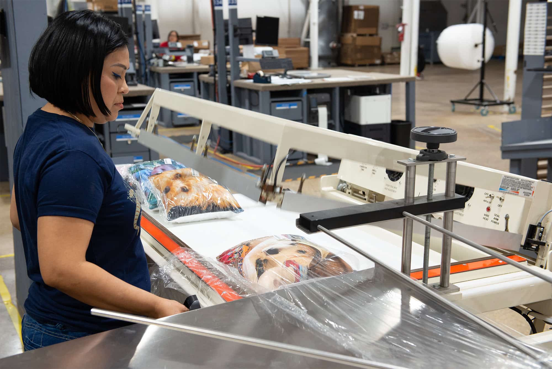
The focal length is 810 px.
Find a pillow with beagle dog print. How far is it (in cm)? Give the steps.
Position in the image: (282, 261)
Edges: (217, 258), (349, 264)
Size in the image = √((349 - 217)² + (264 - 258)²) = 132 px
Actual size ≈ 42.2 cm
Depth = focal length · actual size / size in the image = 810 · 42.2 / 132 = 259.0 cm
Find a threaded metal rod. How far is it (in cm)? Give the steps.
Position in the image: (427, 228)
Edges: (425, 283), (431, 164)
Size in the image = √((431 - 425)² + (283 - 164)²) = 119 px
Actual size ≈ 32.3 cm
Depth = focal length · actual size / size in the image = 810 · 32.3 / 119 = 219.9 cm
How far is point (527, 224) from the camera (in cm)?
263.3
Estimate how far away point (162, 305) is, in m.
2.156
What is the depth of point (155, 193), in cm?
329.1
